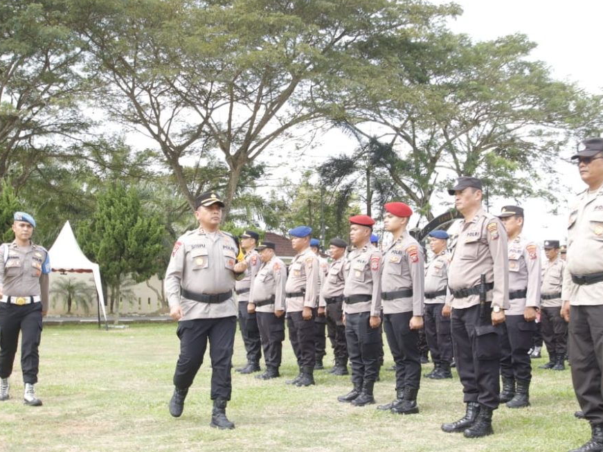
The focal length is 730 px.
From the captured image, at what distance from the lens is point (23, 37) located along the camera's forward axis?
2122 centimetres

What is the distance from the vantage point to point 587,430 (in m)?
5.45

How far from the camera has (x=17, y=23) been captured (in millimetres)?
20537

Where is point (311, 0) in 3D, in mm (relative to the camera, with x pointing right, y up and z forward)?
(287, 6721, 21848)

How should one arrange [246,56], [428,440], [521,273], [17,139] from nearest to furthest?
[428,440] < [521,273] < [246,56] < [17,139]

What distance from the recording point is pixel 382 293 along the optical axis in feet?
22.4

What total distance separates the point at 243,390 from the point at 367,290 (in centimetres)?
183

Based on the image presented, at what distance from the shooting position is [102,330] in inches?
813

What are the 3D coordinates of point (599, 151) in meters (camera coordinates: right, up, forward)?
(1.96, 0.49, 4.88)

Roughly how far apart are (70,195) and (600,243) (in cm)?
2598

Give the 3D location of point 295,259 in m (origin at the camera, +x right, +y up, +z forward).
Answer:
(-0.07, -0.44, 9.63)

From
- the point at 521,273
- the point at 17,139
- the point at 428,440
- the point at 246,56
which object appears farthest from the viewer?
the point at 17,139

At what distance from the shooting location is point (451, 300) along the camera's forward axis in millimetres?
5966

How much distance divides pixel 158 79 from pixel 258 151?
4.16 metres

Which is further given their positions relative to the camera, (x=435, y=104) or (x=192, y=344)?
(x=435, y=104)

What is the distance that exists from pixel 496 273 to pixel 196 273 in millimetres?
2390

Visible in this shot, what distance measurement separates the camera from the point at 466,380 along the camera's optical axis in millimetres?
5658

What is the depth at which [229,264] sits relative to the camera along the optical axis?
6.10m

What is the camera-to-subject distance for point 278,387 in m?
8.19

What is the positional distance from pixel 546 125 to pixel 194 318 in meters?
23.3

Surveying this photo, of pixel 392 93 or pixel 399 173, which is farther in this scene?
pixel 399 173

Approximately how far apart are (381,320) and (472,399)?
1551mm
